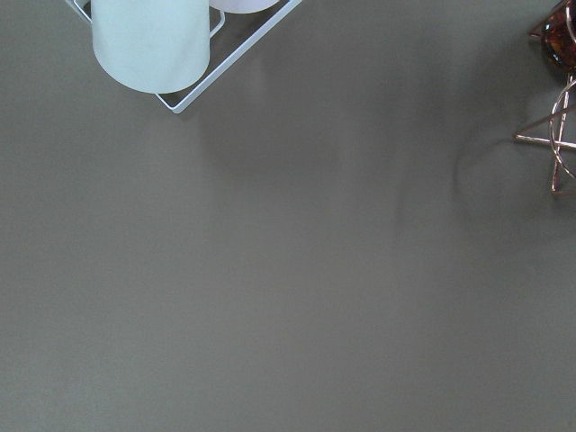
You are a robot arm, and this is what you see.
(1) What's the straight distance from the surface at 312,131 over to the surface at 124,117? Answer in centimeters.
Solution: 16.4 cm
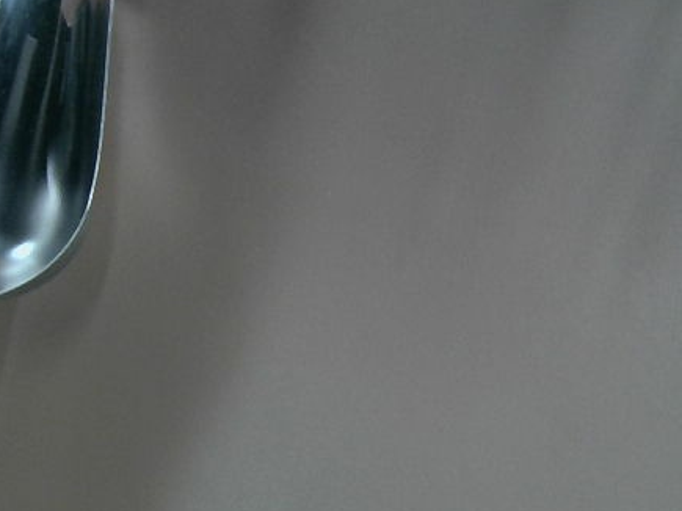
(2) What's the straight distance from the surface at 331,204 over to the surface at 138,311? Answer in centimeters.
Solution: 9.7 cm
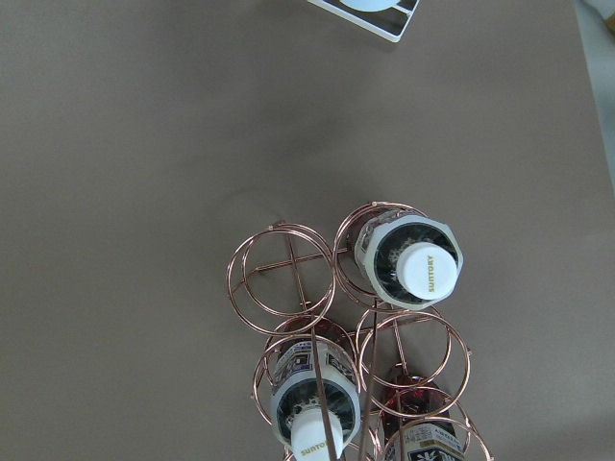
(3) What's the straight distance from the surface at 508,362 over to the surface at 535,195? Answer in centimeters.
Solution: 17.5 cm
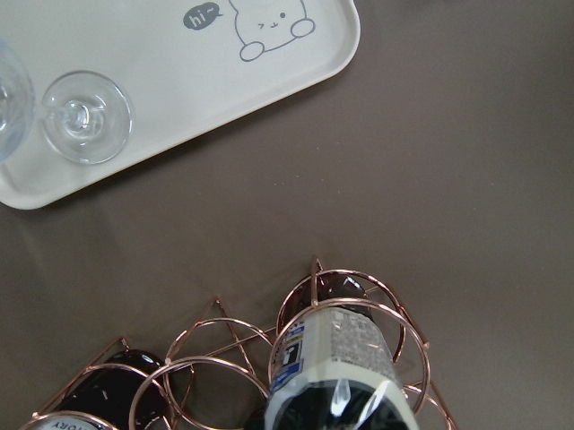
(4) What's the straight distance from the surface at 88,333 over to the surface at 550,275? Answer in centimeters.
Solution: 38.6 cm
